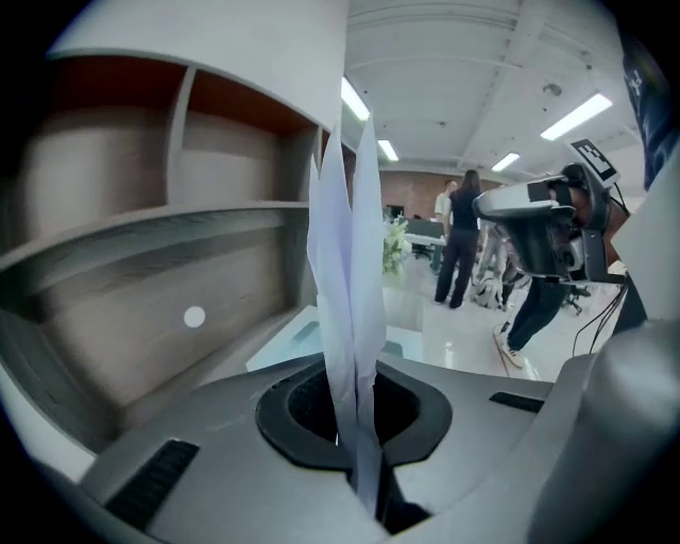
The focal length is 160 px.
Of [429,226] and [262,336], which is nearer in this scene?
[262,336]

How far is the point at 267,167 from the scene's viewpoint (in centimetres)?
36.1

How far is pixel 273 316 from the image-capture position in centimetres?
48.7

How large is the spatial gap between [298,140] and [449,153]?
471.9 centimetres

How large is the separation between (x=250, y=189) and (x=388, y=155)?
4641 mm

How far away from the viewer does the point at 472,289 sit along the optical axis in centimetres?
205.0

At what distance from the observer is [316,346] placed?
38.5cm

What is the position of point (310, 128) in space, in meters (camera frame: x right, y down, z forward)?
(-0.086, -0.363, 0.322)

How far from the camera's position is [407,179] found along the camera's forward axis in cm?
433.1

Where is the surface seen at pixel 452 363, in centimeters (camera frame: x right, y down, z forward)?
(86.7, 75.3, 104.8)

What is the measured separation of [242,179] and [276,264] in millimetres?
255

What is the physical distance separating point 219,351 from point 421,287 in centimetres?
258.9

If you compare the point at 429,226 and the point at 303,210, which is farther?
the point at 429,226

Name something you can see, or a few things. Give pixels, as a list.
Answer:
- sheet [344,265]

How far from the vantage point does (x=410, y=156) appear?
383.0cm

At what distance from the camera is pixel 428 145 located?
117.34 inches

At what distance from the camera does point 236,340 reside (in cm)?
36.5

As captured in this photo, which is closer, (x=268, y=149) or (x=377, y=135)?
(x=268, y=149)
